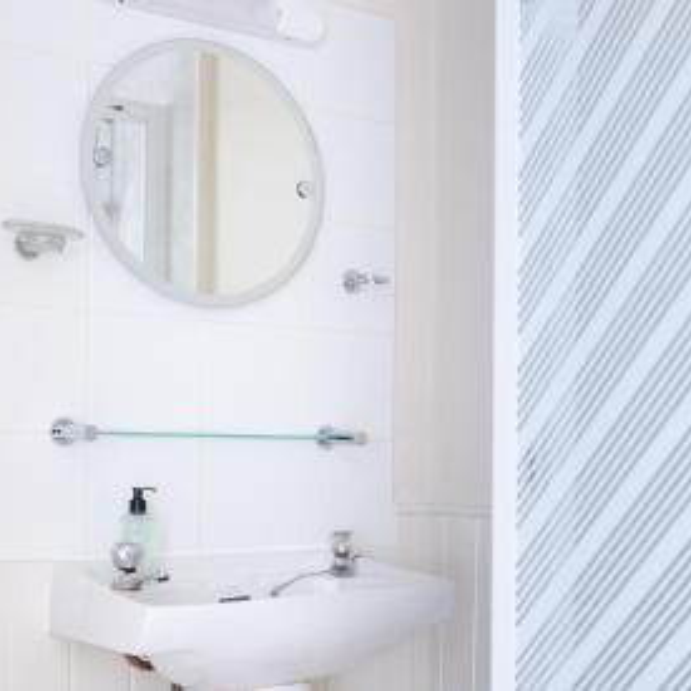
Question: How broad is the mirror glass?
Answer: The mirror glass: about 0.45 metres.

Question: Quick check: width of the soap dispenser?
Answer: Something like 0.06 metres.

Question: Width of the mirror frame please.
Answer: Approximately 0.44 metres.

